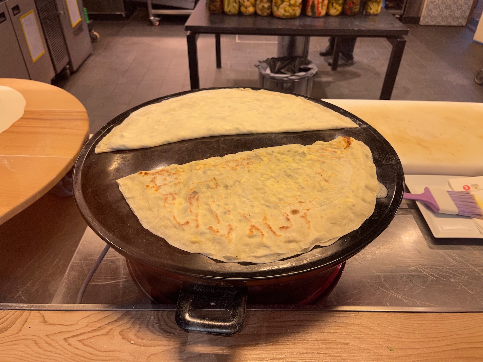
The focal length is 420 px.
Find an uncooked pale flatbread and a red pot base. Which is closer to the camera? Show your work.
Uncooked pale flatbread: at (219, 117), depth ≈ 83.0 cm
Red pot base: at (257, 289), depth ≈ 63.8 cm
Comparison: 63.8 < 83.0
Answer: red pot base
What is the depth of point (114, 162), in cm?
72.0
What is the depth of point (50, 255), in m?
0.863
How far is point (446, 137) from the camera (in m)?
0.992
